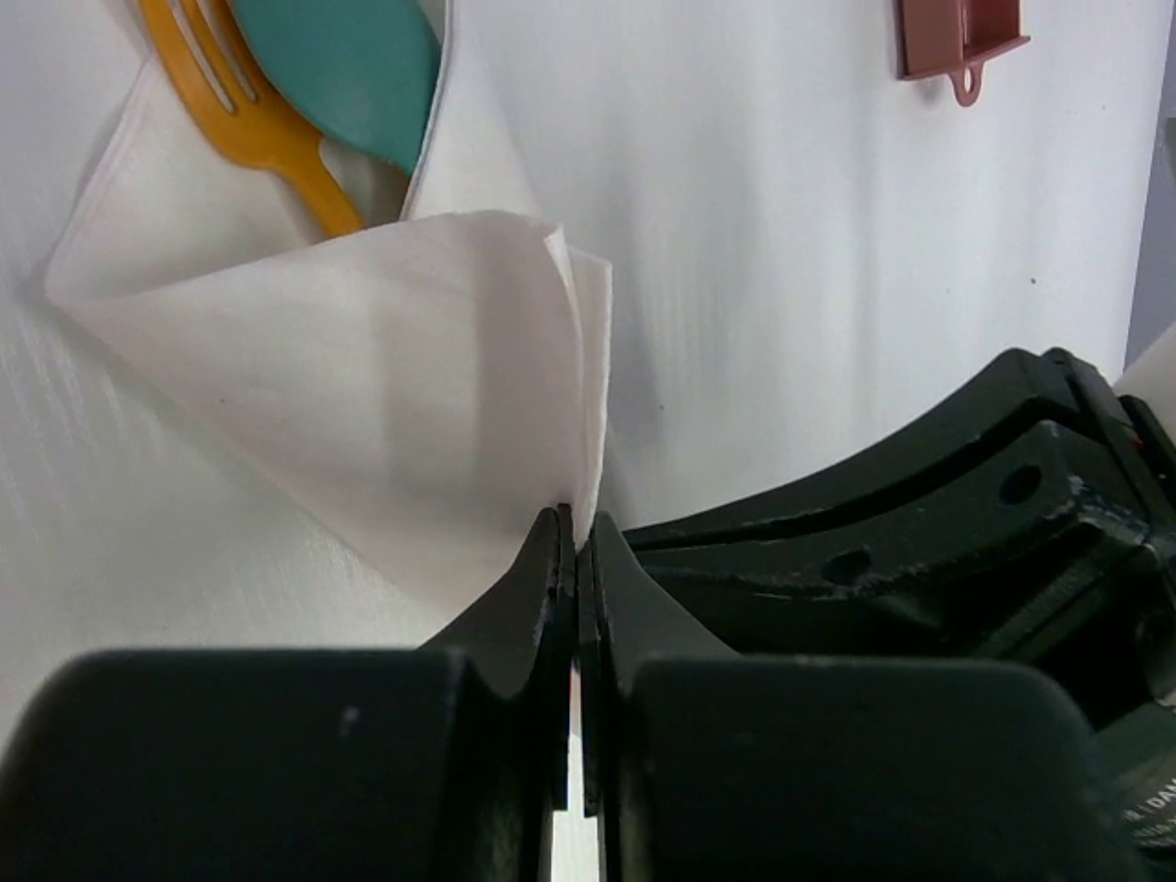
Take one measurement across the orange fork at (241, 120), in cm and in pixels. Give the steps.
True size ~ 1.6 cm
Edge pixels: (211, 142), (279, 94)
Size in pixels = sqrt((279 - 211)**2 + (142 - 94)**2) = 83 px
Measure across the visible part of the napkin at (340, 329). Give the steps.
True size ~ 9.3 cm
Edge pixels: (238, 450), (508, 132)
Size in pixels = sqrt((508 - 238)**2 + (450 - 132)**2) = 417 px
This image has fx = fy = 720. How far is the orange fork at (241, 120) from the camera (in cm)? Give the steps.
Distance from the camera = focal length * true size / size in pixels = 720 * 1.6 / 83 = 13.9 cm
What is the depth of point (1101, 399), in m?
0.133
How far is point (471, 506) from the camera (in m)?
0.151
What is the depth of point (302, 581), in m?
0.160
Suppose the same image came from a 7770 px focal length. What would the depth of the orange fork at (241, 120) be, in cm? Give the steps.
Distance from the camera = focal length * true size / size in pixels = 7770 * 1.6 / 83 = 149.8 cm
